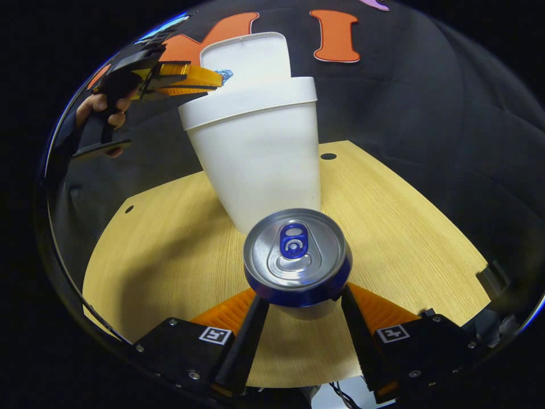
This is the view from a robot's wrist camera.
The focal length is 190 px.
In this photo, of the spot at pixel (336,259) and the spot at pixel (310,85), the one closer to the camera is the spot at pixel (336,259).
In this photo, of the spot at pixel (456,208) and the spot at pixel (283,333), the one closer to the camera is the spot at pixel (283,333).
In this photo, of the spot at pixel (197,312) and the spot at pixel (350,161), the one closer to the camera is the spot at pixel (197,312).
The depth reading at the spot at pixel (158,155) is 0.601 meters.
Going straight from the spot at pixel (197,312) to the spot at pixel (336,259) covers 0.276 meters.
